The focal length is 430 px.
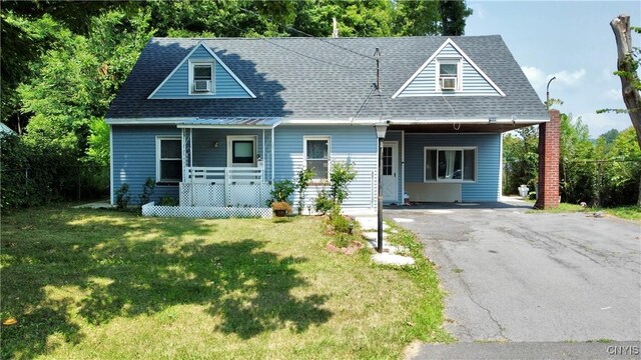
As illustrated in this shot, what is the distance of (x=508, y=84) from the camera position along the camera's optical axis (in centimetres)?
1546

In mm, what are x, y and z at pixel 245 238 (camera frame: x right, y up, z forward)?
(-1562, -1227, 9008)

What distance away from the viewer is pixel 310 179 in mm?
13781

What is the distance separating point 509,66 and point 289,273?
44.8 ft

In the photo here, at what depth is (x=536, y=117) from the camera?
13820 millimetres

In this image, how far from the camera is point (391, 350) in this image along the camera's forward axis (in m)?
4.19

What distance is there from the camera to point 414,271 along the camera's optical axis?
22.2 feet

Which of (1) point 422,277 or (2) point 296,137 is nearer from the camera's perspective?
(1) point 422,277

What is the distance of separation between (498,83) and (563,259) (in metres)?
9.43

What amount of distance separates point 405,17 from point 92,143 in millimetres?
25978

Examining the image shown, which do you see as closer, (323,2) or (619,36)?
(619,36)

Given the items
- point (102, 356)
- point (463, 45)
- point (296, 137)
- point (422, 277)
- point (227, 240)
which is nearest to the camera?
point (102, 356)

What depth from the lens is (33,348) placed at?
416cm

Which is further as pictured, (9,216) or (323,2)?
(323,2)

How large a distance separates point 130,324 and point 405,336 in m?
2.97

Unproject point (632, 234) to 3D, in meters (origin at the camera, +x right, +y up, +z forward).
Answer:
(7.13, -1.25, 9.83)

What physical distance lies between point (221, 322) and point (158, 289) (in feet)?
4.71

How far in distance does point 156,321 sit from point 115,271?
2.08 meters

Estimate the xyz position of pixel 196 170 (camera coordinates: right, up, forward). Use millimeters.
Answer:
(-3800, 292, 13219)

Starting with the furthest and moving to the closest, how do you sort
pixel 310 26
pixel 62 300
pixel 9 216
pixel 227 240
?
pixel 310 26, pixel 9 216, pixel 227 240, pixel 62 300

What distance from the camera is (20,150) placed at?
13.5m

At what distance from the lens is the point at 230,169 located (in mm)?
12977

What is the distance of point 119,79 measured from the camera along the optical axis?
21.3 m
